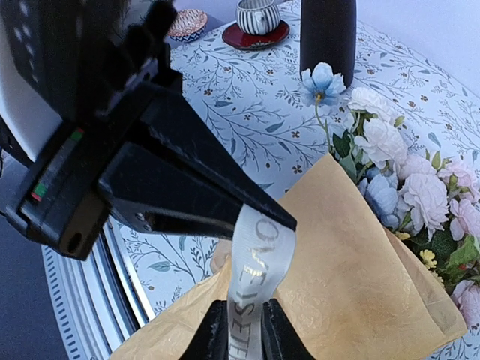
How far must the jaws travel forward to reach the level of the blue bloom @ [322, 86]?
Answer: Around 10.5 in to go.
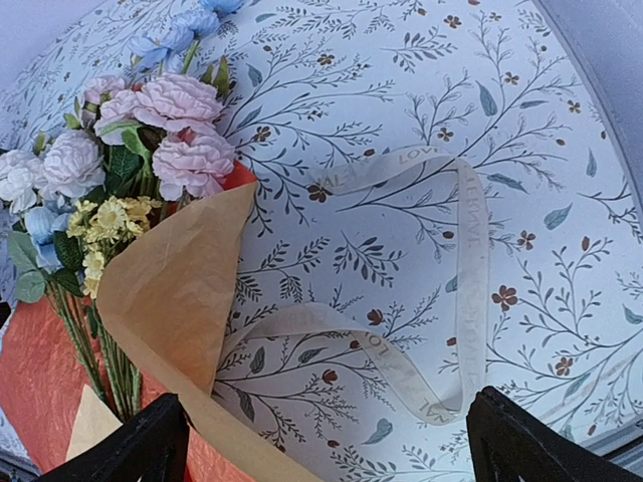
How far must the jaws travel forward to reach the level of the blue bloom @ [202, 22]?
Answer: Around 10.2 in to go.
